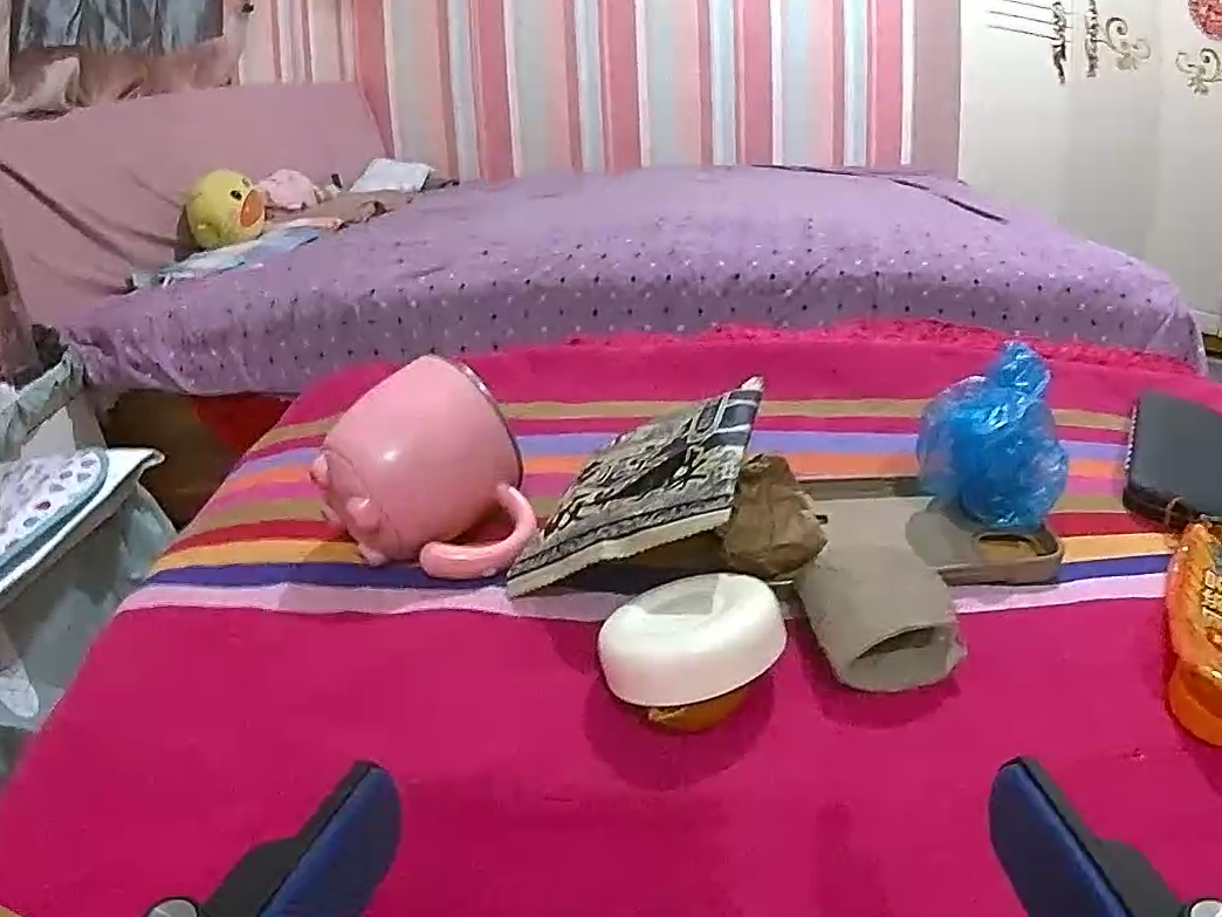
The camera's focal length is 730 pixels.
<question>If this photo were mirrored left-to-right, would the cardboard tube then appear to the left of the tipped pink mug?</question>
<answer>yes</answer>
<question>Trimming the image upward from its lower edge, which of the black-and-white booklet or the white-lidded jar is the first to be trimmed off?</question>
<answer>the white-lidded jar</answer>
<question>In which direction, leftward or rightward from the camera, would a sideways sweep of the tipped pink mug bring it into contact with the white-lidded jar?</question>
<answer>rightward</answer>
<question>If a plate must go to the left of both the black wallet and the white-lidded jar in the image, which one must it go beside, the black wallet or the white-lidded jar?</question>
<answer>the white-lidded jar</answer>
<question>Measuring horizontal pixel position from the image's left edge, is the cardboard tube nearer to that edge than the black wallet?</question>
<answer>yes</answer>
